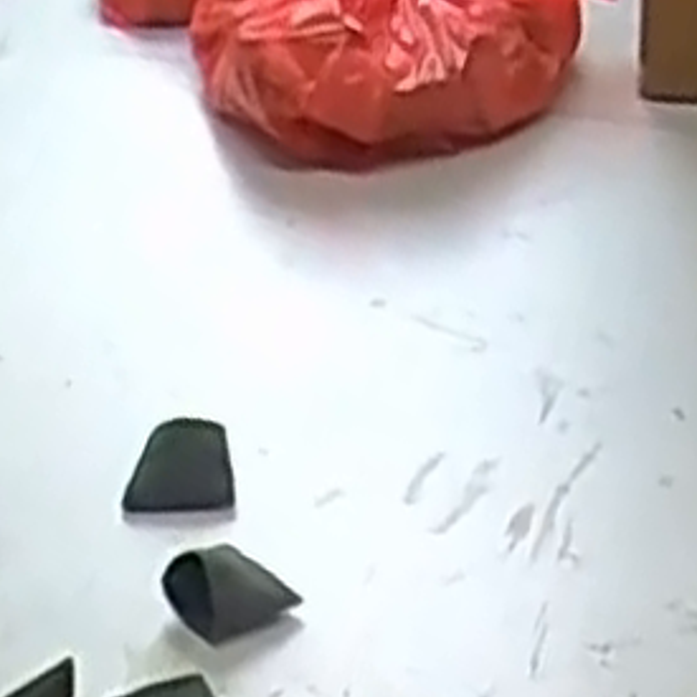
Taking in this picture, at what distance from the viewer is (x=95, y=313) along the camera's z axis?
2.603 ft

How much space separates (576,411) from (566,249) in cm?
11.3

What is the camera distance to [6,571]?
0.662 meters

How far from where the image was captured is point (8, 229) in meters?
0.866

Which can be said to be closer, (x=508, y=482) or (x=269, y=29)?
(x=508, y=482)

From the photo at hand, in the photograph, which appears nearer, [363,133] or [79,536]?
[79,536]

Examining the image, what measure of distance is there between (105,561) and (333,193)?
0.286m

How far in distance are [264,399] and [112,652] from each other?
15.5cm

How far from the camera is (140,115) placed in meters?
0.960

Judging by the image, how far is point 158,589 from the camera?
2.107ft

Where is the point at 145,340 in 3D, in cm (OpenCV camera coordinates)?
(-9.2, -0.4, 77.9)

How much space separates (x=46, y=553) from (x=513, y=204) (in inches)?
12.54

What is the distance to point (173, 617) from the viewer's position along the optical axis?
2.074 ft

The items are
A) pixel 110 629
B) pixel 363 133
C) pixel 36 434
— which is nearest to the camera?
pixel 110 629

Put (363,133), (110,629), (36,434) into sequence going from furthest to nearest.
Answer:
(363,133) → (36,434) → (110,629)

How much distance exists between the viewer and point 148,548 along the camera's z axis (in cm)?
66.8

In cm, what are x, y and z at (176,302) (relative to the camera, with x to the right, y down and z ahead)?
(-8.1, -2.1, 80.1)

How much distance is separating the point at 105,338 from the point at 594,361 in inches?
8.69

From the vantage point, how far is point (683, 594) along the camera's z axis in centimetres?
62.5

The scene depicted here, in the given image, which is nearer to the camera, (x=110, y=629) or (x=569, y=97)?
(x=110, y=629)

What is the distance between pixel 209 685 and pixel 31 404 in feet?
0.622

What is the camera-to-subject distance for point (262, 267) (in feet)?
2.741

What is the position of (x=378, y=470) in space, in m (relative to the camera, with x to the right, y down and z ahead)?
(0.012, 0.049, 0.699)
